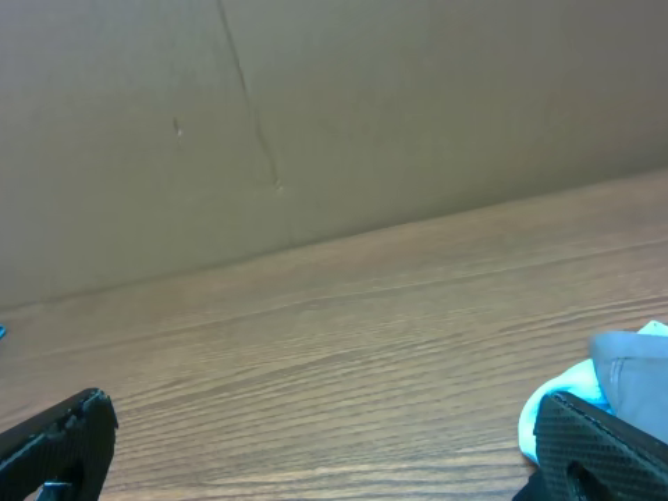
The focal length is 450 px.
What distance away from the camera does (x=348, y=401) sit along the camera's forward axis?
14.08 inches

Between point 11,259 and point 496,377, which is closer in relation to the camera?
point 496,377

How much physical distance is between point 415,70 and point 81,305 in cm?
57.5

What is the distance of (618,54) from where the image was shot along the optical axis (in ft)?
1.73

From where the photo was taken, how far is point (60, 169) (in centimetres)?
60.5

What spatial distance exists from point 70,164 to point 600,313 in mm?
642

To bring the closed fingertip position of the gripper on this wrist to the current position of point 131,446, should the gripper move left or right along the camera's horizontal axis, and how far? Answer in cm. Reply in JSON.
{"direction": "left", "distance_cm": 16.7}

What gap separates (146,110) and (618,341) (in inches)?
21.73

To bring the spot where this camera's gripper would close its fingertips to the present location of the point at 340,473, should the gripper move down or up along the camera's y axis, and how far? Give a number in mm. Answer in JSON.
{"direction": "down", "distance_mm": 114}

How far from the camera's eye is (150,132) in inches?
22.68

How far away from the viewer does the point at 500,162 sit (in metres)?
0.59

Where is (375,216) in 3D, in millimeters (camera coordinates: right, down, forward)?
(57, -48, 630)

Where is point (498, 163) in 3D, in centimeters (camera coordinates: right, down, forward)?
(21.4, -11.3, 58.9)

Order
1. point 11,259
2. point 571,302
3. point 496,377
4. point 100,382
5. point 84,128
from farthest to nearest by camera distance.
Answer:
point 11,259 > point 84,128 > point 100,382 > point 571,302 > point 496,377

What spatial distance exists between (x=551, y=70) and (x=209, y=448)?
0.54 m

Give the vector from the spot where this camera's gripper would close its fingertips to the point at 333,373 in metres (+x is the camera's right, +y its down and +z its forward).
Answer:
(0.001, 0.072, 0.296)

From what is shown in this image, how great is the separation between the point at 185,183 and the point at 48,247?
0.25m

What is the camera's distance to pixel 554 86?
544 mm

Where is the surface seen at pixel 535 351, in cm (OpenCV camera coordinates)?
(15.7, 7.9, 35.5)

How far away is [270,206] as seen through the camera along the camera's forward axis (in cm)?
62.6

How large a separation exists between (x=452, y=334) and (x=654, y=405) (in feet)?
0.56

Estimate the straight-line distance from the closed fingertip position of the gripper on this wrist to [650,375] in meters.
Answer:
0.25

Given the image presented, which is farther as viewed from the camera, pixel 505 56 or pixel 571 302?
pixel 505 56

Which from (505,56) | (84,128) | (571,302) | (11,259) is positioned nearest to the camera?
(571,302)

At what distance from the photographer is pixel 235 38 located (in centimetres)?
51.9

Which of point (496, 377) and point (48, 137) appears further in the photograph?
point (48, 137)

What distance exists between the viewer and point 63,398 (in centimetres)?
46.0
